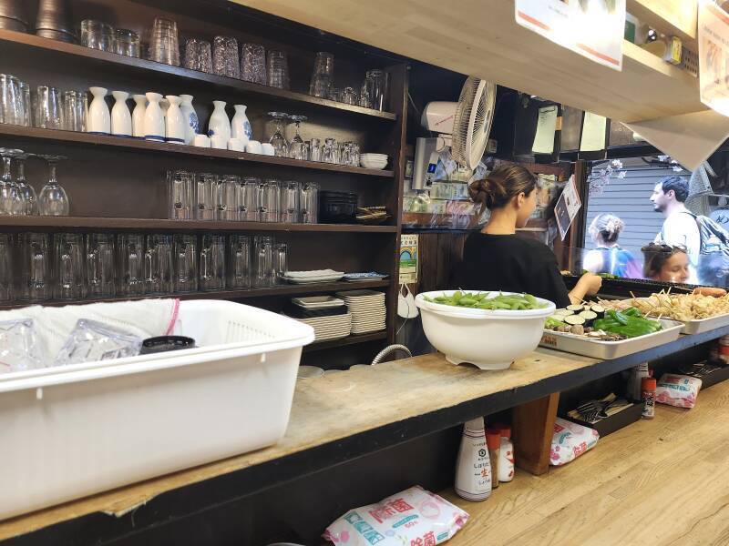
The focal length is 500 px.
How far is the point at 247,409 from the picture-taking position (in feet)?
2.37

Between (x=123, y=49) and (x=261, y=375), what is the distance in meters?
2.05

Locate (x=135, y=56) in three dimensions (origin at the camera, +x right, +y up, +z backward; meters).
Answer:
(-1.00, 0.94, -2.18)

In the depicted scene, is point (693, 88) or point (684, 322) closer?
point (693, 88)

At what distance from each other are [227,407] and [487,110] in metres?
2.09

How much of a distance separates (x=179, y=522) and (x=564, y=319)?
1.30 meters

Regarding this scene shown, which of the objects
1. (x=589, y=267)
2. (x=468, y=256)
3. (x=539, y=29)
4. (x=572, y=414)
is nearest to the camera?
(x=539, y=29)

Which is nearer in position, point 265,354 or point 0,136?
point 265,354

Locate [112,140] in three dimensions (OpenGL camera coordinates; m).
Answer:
(-1.07, 0.56, -2.12)

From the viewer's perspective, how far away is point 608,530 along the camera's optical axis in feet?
3.94

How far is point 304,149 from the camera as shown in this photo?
2791 millimetres

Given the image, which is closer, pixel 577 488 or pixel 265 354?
pixel 265 354

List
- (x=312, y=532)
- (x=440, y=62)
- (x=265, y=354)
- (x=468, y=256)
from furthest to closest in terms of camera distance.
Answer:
1. (x=468, y=256)
2. (x=440, y=62)
3. (x=312, y=532)
4. (x=265, y=354)

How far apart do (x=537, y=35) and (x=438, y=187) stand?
253cm

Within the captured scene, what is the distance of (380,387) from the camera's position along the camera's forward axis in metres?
1.17

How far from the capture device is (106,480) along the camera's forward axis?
0.64 meters

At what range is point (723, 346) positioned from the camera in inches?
101

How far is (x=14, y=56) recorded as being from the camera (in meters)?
2.14

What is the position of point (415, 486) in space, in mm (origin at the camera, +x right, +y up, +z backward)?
(129, -547, -1279)

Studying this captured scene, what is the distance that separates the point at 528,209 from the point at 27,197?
2376 mm

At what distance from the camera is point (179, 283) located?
95.8 inches

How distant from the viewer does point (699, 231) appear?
4.39 m

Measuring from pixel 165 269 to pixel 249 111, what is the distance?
1017 millimetres
